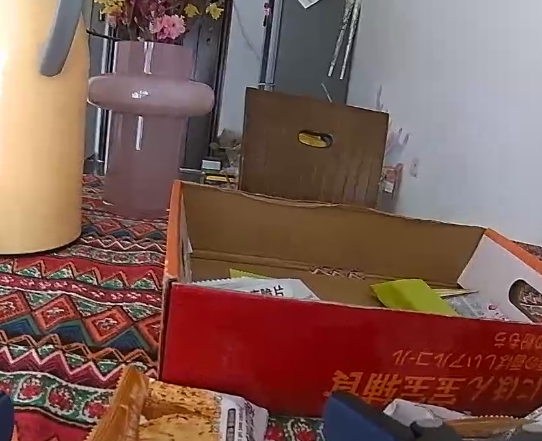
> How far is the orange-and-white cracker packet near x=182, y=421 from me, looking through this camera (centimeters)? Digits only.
20.4
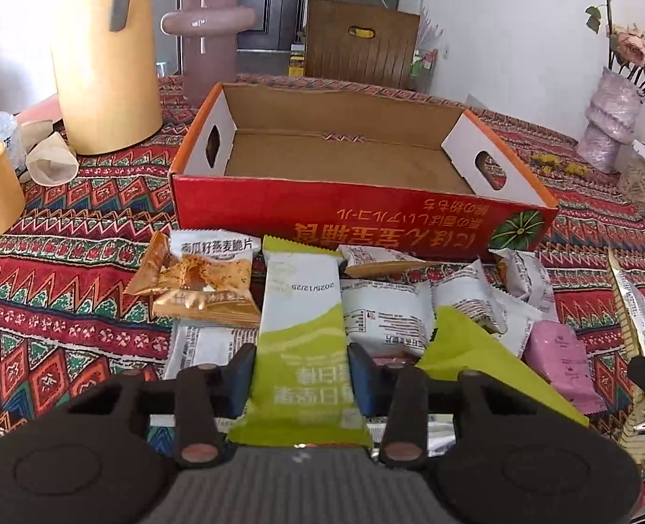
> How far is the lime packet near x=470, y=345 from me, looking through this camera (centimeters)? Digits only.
17.1
